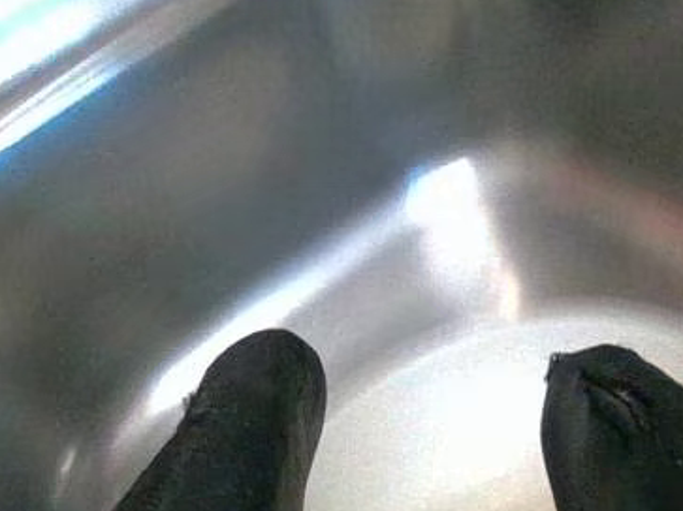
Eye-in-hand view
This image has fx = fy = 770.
From the viewpoint of this photo, point (567, 111) is 14 in away.
Of point (12, 367) and point (369, 309), the camera is farther from point (369, 309).
The direct distance between point (12, 367) and point (10, 433) works out to 1 in.
The camera sees point (446, 207) at a depth of 15 in.
